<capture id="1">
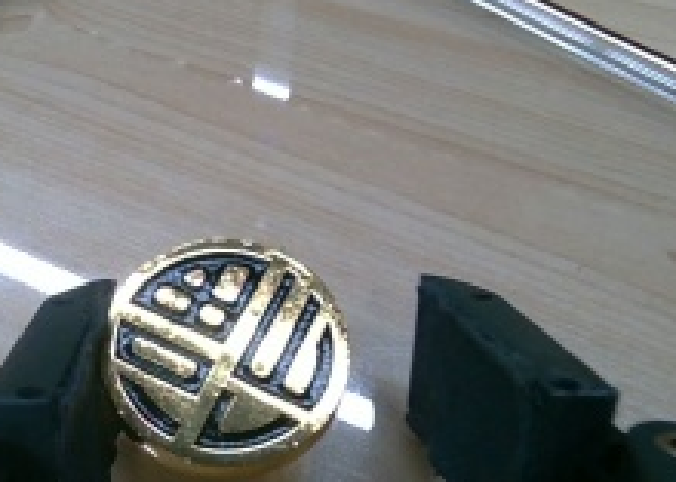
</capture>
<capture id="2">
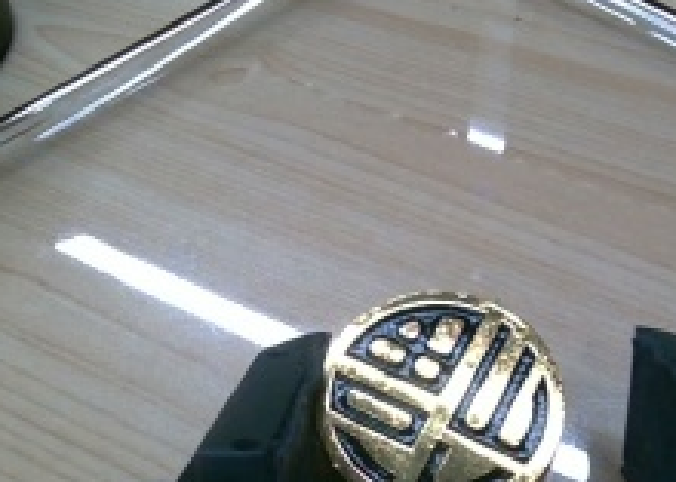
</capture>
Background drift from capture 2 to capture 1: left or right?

Left

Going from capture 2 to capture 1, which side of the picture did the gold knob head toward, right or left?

Left

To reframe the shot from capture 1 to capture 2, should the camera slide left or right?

Left

